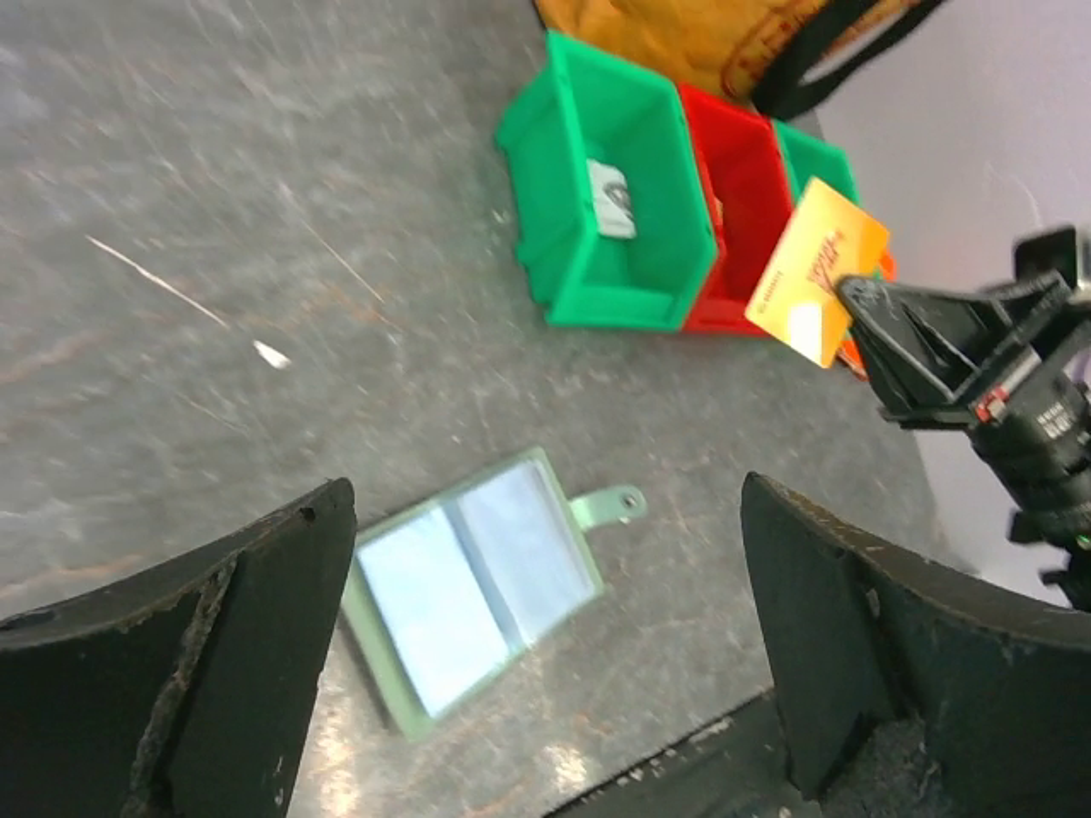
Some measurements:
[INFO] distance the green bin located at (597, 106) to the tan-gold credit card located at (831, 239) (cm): 22.4
